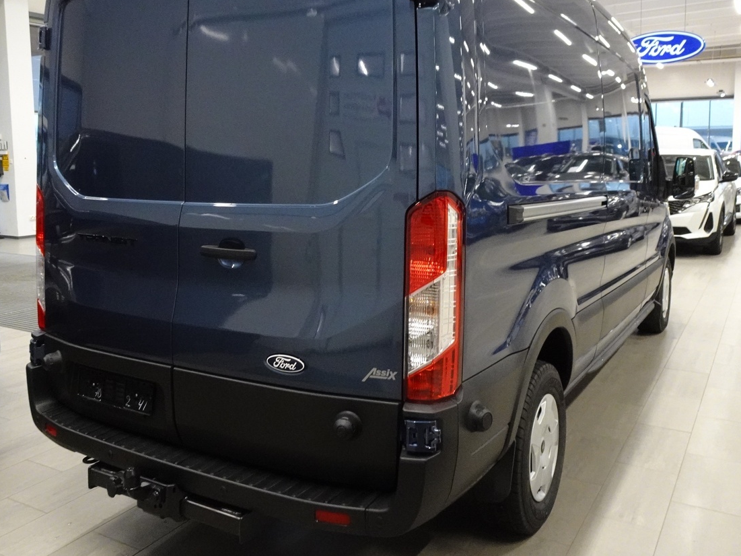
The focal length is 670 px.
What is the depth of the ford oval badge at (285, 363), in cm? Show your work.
Endpoints: (265, 360), (305, 366)
Real size ~ 12.5 cm
Size in pixels = sqrt((305 - 265)**2 + (366 - 360)**2) = 40 px
Distance = focal length * real size / size in pixels = 670 * 12.5 / 40 = 209.4 cm
